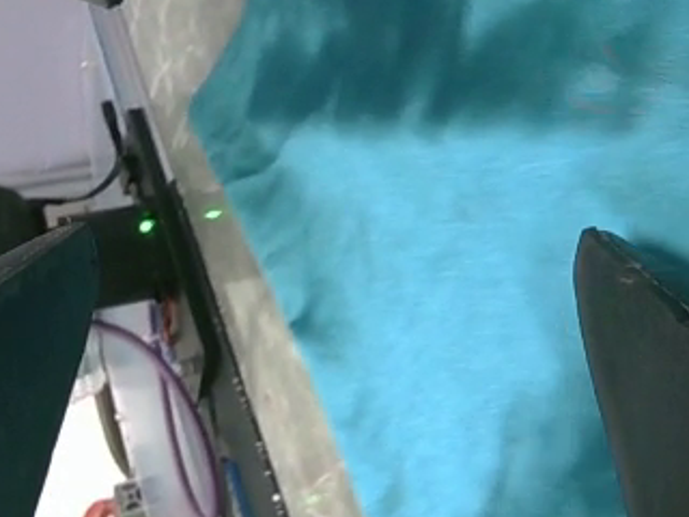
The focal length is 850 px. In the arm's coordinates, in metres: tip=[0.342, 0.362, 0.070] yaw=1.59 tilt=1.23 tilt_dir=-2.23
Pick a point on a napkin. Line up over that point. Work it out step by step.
Napkin: at (560, 63)
Spot straight below the gripper: (564, 211)
Error right in the picture ≈ -0.002 m
Error up in the picture ≈ 0.029 m
Picture right, in the arm's axes = (cos(yaw), sin(yaw)) = (cos(1.59), sin(1.59)) = (-0.019, 1.000)
Picture up, in the arm's axes = (-sin(yaw), cos(yaw)) = (-1.000, -0.019)
Move = error right × picture right + error up × picture up = -0.002 × (-0.019, 1.000) + 0.029 × (-1.000, -0.019) = (-0.029, -0.003) m
New position = tip + move = (0.342, 0.362) + (-0.029, -0.003) = (0.313, 0.359) m
Distance to move = √((-0.029)² + (-0.003)²) = 0.029 m
Already lined up (within 0.02 m)? 0.029 ≥ 0.02, so no
